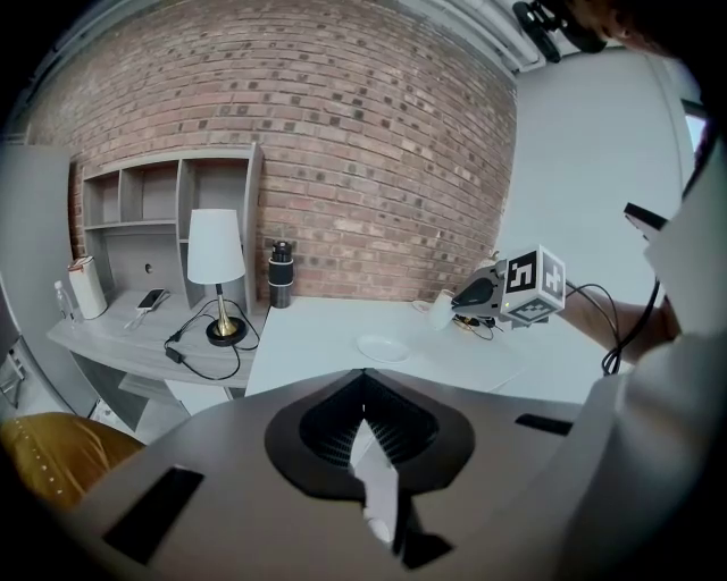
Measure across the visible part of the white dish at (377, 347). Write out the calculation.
True span ≈ 16.9 cm
Edge pixels: (357, 343), (408, 356)
Apparent span = sqrt((408 - 357)^2 + (356 - 343)^2) = 53 px
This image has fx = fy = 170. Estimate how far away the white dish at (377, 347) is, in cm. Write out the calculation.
Distance from the camera = focal length * true span / apparent span = 170 * 16.9 / 53 = 54.2 cm
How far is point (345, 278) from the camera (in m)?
0.796
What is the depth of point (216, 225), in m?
0.321
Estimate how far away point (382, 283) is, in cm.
86.3
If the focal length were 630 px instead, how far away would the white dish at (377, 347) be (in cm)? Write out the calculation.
Distance from the camera = focal length * true span / apparent span = 630 * 16.9 / 53 = 200.9 cm
